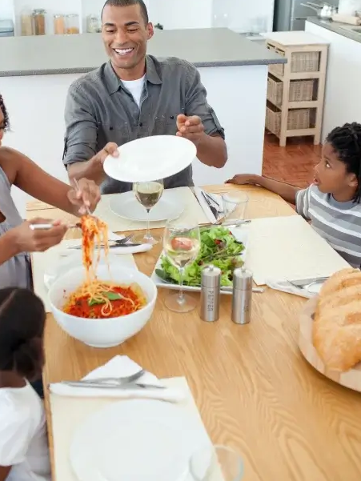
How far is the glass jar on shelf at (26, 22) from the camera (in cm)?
569.1
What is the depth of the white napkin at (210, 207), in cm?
191.1
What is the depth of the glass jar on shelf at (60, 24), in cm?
569.1
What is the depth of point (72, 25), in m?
5.746
